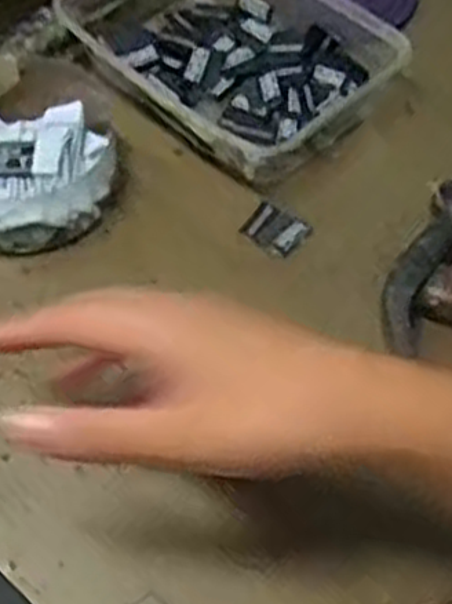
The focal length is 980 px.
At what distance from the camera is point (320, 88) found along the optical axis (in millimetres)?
553

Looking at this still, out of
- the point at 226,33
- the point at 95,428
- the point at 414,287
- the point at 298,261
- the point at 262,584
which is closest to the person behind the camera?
the point at 95,428

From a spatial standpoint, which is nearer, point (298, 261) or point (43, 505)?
point (43, 505)

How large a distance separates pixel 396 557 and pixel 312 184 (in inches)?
8.53

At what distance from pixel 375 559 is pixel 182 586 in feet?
0.257

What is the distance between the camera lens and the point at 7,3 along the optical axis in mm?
553

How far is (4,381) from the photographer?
1.449 ft

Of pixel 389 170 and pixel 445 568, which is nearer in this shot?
pixel 445 568

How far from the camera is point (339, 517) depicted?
1.300 ft

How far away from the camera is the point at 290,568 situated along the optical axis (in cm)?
38.6

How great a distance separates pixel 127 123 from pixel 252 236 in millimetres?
105

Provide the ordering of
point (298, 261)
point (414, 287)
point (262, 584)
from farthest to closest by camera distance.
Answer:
point (298, 261)
point (414, 287)
point (262, 584)

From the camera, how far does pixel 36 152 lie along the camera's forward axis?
0.500 m

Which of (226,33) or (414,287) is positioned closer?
(414,287)

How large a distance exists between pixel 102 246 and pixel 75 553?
0.170m

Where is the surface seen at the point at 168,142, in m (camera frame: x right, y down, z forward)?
(-0.031, -0.084, 0.537)

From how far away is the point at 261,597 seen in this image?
1.236 ft

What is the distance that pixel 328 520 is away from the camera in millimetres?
397

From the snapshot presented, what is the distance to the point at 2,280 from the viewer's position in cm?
48.0

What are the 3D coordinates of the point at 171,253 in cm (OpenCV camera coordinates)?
(-2.8, -2.4, 50.1)

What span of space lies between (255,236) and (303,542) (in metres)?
0.168

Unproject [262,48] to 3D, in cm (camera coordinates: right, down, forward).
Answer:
(2.0, -14.0, 57.2)

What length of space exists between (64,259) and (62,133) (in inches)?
2.65
